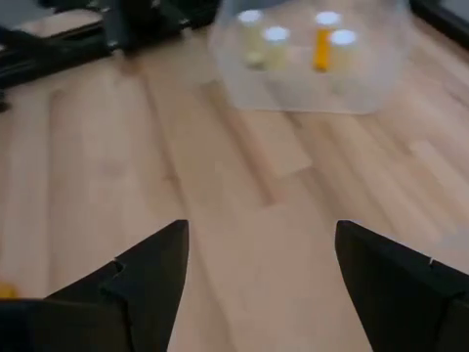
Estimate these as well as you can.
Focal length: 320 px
TCP correction for the bottle @ x=328, y=20 = right 9 centimeters, up 10 centimeters
TCP correction for the white cap @ x=343, y=37 = right 10 centimeters, up 8 centimeters
approach-axis distance from the gripper tips to the white cap @ x=343, y=37 = 27 centimeters
fingertip plane to the bottle @ x=328, y=20 = 31 centimeters
